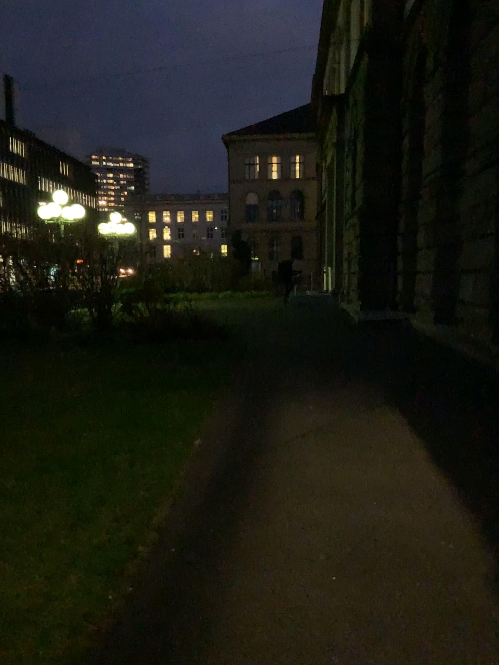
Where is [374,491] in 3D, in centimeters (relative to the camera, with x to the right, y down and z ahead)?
(81, 106, 353)

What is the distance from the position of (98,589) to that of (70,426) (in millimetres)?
2542

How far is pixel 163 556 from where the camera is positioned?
2824 millimetres

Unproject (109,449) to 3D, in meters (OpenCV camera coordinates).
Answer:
(-1.10, 0.98, 4.36)

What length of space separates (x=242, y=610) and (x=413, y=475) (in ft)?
5.92

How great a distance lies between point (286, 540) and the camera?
295cm

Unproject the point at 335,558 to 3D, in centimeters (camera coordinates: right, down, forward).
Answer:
(43, 117, 276)

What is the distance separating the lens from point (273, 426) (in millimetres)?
4945

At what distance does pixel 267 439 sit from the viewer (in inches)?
182

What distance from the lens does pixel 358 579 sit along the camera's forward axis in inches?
101

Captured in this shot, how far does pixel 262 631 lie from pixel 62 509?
1.59m

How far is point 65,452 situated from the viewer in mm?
4273

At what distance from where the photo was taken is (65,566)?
8.85ft

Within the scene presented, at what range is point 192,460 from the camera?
419 centimetres

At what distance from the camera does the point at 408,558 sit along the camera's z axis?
2.73m

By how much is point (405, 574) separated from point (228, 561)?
86cm
